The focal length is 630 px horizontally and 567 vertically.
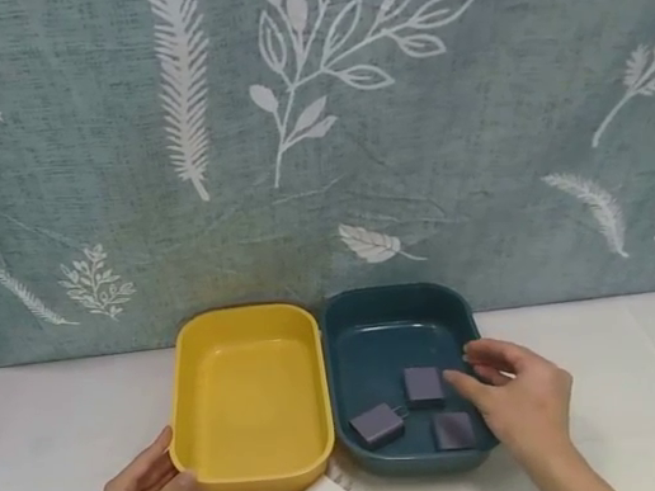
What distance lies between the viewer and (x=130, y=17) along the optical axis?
1.491 ft

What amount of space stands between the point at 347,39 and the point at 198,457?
1.525 feet

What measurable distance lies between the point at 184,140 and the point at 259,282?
233 mm

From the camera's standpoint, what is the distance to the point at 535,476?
1.684 ft

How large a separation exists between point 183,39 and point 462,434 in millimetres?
475

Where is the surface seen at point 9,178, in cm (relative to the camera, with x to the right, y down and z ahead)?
(-28.6, -6.9, 53.8)

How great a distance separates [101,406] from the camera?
699 millimetres

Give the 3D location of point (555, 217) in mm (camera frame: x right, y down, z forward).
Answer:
(227, -29, 692)

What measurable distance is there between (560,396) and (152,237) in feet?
1.295

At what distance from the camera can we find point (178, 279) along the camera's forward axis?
26.35 inches

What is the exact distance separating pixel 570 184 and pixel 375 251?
197 mm

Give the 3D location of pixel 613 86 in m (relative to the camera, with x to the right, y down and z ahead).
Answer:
(0.231, -0.143, 0.583)

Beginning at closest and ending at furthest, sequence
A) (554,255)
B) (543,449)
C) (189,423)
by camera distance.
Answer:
(543,449), (189,423), (554,255)

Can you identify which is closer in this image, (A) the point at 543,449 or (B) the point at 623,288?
(A) the point at 543,449

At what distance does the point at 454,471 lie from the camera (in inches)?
25.40

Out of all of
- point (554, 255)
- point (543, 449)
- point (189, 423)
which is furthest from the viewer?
point (554, 255)

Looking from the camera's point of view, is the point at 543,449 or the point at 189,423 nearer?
the point at 543,449

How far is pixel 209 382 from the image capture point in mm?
693

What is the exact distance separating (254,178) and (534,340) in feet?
1.351

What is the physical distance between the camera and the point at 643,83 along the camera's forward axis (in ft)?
1.934

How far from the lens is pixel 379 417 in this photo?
647mm

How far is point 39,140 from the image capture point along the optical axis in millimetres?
515
